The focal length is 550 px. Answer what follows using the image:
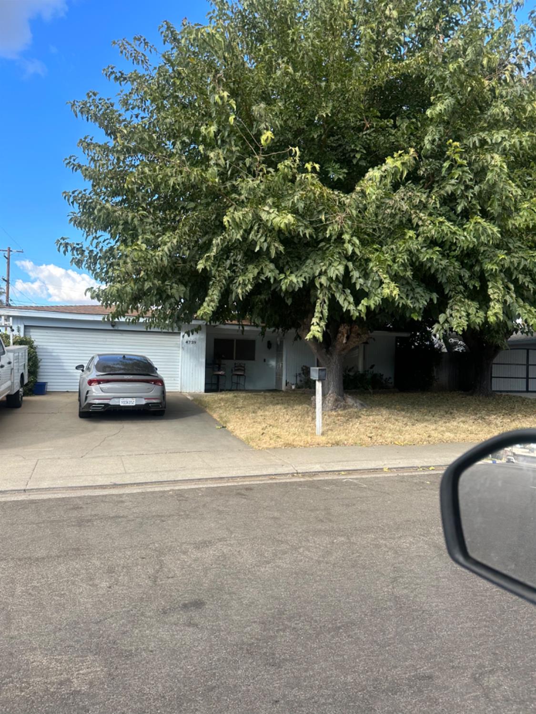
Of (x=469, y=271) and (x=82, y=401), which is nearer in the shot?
(x=469, y=271)

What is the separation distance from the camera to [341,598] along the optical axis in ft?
12.2

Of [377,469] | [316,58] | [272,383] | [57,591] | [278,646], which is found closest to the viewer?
[278,646]

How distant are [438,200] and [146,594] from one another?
322 inches

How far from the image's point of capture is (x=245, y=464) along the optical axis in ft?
27.1

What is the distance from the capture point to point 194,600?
369cm

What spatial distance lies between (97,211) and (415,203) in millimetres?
6002

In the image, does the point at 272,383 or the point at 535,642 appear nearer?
the point at 535,642

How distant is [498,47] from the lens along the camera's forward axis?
1064 centimetres

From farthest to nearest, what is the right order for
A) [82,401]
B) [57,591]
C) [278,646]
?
[82,401]
[57,591]
[278,646]

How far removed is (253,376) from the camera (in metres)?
21.6

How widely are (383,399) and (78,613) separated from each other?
1409 centimetres

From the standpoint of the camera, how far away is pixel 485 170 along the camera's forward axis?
9352 millimetres

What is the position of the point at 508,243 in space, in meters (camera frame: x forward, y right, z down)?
(9.65, 4.19, -1.98)

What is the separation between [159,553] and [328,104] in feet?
27.7

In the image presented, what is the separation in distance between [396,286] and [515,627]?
616cm

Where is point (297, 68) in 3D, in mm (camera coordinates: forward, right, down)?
(10016, 534, -5222)

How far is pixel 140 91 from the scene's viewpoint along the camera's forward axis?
11.4 m

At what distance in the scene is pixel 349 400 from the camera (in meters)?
14.2

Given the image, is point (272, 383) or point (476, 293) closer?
point (476, 293)

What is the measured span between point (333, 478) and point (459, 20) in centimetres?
1020

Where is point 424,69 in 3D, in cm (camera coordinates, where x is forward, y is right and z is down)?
(1013, 286, -527)

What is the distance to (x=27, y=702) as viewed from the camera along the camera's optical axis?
2.58 meters
